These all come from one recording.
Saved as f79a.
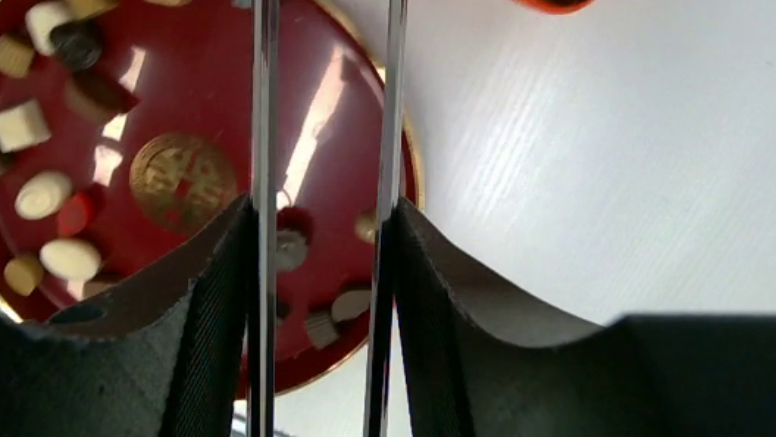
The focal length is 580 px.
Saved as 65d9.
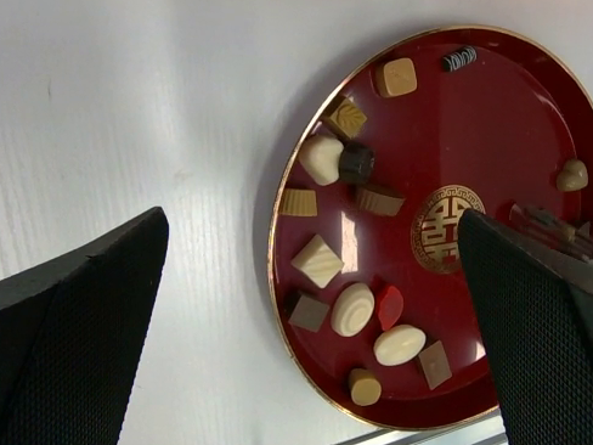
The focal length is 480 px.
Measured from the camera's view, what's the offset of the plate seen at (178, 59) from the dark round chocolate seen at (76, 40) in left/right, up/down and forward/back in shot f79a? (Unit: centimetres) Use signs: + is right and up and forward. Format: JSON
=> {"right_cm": 5.4, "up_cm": -0.9, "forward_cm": 1.7}
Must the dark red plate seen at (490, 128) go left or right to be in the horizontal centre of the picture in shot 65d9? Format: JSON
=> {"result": "left"}
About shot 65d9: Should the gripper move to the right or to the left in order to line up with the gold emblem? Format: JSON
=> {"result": "right"}
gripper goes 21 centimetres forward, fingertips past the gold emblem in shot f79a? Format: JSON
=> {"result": true}
